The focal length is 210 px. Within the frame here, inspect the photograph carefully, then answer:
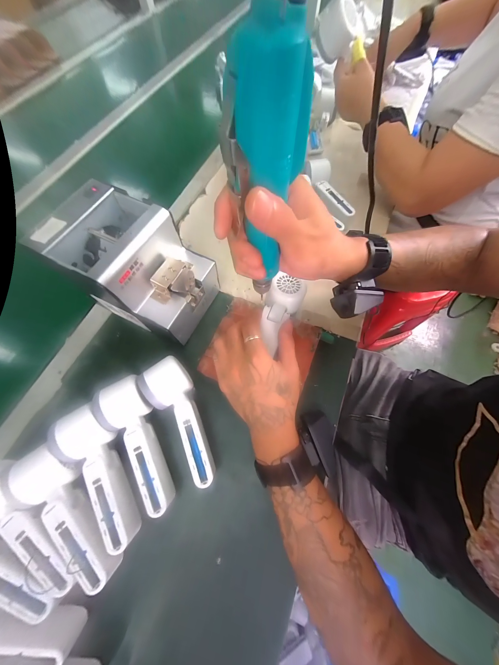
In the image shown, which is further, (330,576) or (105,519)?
(105,519)

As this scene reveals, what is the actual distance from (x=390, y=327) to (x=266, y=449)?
2.857ft

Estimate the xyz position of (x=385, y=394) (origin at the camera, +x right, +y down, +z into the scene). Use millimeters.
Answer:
(274, 126, 428)

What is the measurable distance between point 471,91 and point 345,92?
204 mm

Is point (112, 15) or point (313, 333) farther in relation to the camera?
point (112, 15)

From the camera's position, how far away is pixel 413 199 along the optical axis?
1.264ft

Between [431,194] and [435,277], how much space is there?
0.201 m

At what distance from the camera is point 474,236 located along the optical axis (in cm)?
26.3

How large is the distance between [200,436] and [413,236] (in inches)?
14.22

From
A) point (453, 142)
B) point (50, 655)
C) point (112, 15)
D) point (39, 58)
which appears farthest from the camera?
point (112, 15)

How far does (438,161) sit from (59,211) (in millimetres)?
551

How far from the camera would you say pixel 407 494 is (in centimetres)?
33.2

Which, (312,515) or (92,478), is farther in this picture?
(92,478)

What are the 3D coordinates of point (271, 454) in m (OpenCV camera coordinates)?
(0.024, 0.135, 0.236)

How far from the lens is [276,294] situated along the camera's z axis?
0.306 metres

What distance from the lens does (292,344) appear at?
0.903 ft

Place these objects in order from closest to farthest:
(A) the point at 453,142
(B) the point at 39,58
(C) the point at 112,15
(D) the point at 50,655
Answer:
(D) the point at 50,655, (A) the point at 453,142, (B) the point at 39,58, (C) the point at 112,15

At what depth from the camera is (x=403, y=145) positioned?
37.2 cm

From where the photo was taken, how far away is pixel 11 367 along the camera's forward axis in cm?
47.4

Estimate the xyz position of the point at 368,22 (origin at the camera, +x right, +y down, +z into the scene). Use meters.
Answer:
(0.370, -0.966, 0.660)

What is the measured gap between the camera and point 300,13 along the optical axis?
0.086m

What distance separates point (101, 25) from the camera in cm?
101.3

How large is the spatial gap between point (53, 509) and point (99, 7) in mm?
1871
